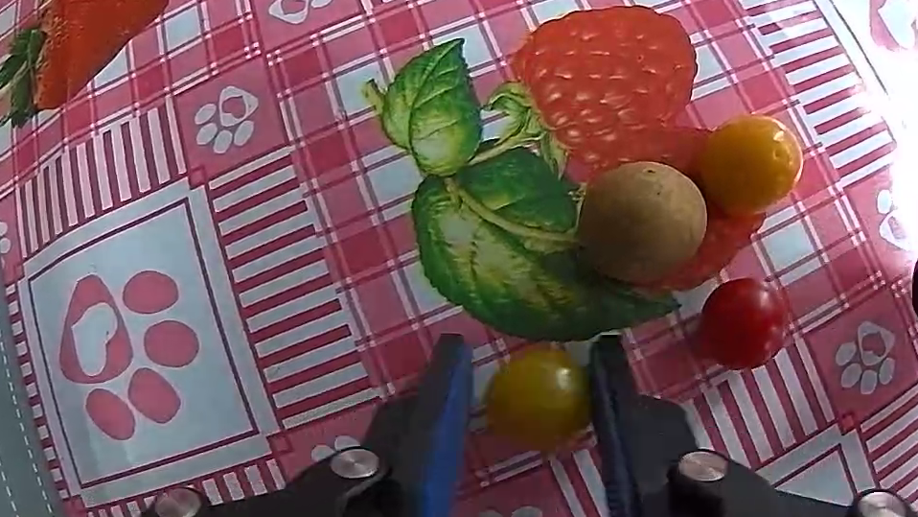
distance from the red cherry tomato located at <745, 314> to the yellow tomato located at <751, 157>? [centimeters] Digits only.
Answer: 3.4
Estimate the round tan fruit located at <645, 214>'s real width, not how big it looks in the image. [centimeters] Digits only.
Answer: 2.6
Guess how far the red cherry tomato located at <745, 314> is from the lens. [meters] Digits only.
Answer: 0.117
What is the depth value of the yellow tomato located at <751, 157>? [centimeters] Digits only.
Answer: 12.3
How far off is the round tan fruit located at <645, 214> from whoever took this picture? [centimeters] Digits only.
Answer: 11.5
